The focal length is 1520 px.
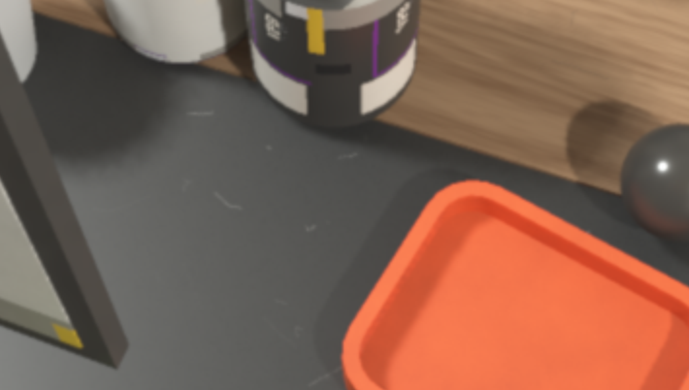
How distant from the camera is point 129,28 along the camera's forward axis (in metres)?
0.60

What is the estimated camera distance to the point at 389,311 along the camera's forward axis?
0.58 m

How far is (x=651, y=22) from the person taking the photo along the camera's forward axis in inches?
24.77

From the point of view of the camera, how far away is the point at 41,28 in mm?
633

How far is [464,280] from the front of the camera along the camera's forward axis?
1.907 ft
